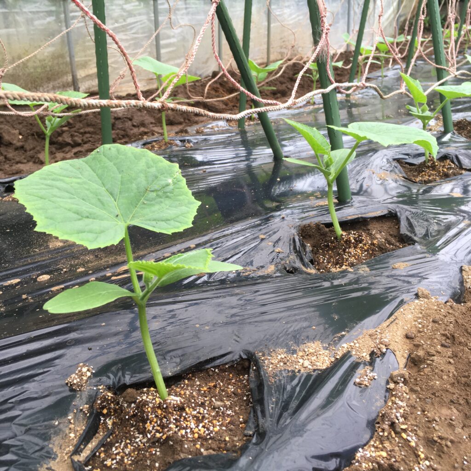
Prompt: Kindly provide the distance between the seedling sprout seen at column 109, row 219 and pixel column 378, row 267. Give it in centimetres. Just the number.
Response: 25

Prompt: Which of the two, pixel column 103, row 162 or pixel column 119, row 262, is further from the camera?
Response: pixel column 119, row 262

Prompt: What's the distance from my viewpoint to the seedling sprout seen at column 109, row 219 (centimetres)? Just the number.
Response: 38

